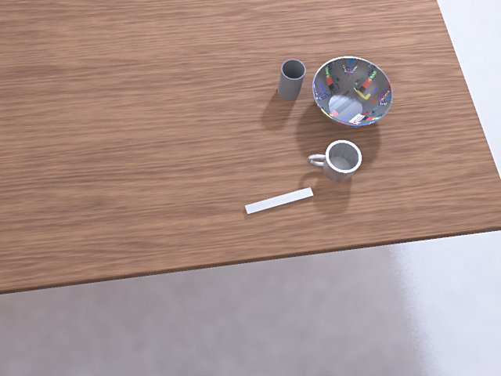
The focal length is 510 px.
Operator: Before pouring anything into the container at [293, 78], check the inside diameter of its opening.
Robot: 4.8 cm
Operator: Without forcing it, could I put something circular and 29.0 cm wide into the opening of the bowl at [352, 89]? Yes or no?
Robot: No
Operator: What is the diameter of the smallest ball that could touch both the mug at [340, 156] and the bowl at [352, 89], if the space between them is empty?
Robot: 3.3 cm
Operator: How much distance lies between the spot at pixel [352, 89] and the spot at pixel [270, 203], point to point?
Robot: 33.9 cm
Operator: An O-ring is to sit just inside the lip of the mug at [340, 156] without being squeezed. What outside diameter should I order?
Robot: 6.4 cm
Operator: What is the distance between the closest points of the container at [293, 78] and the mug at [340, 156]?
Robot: 15.5 cm
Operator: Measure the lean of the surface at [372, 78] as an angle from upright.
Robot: 32°
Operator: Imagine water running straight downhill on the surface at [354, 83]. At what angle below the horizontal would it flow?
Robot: 47°
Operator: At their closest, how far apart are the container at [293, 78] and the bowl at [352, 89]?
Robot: 2.1 cm
